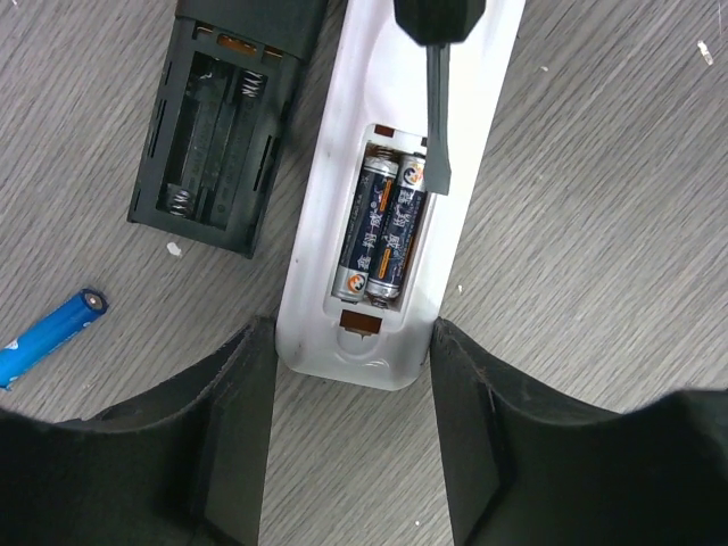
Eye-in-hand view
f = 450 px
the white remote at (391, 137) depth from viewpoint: 5.0 inches
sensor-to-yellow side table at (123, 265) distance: Yellow side table not visible
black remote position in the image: (221, 124)
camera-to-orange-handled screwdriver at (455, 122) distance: Not in the image
